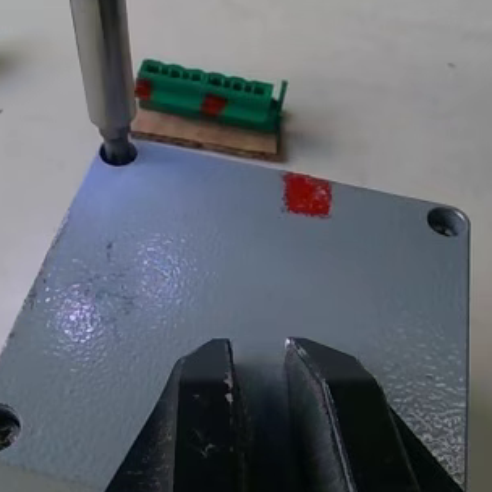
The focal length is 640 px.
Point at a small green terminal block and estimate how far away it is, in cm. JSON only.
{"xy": [193, 93], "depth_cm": 20.4}
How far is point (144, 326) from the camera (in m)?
0.109
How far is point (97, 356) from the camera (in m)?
0.106
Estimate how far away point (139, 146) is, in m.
0.132
